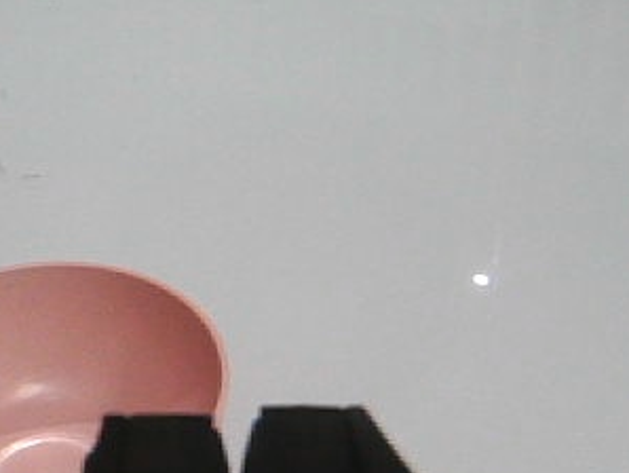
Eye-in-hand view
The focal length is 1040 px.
Estimate the camera's range to pixel <102, 450>. 102 mm
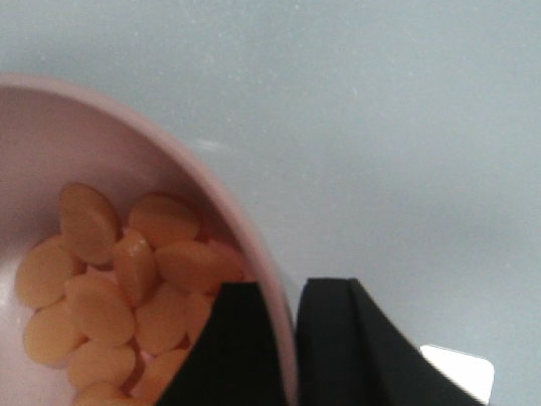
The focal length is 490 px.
Estimate the camera's range to pixel <212, 203>. 146 mm
